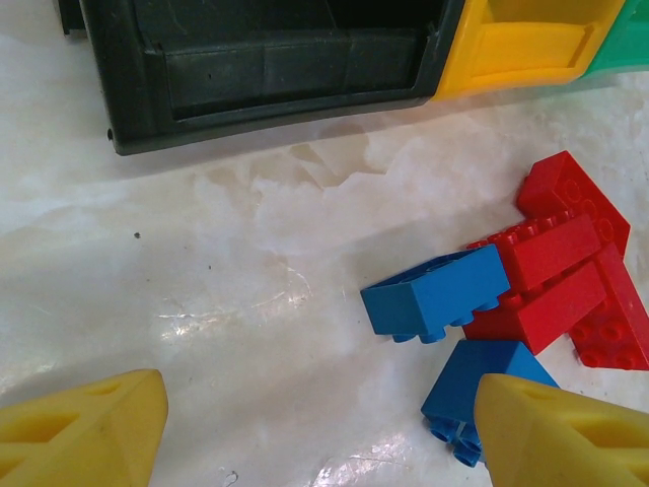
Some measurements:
Taking 300 mm as the threshold, is the black bin located at (254, 71) beyond it from the camera?
=> no
The tabletop located at (203, 254): how much farther than pixel (126, 99)? Roughly is fine. Answer in a sentence.
=> The tabletop located at (203, 254) sits 41 mm further back.
Work out how far pixel (568, 297) is from the camera's viewpoint. Roughly is fine. Tell me briefly.
=> Somewhere near 174 mm.
Checking: how far is pixel (292, 446) from my camera right now? Roughly is fine. Tell me briefly.
=> Roughly 138 mm.
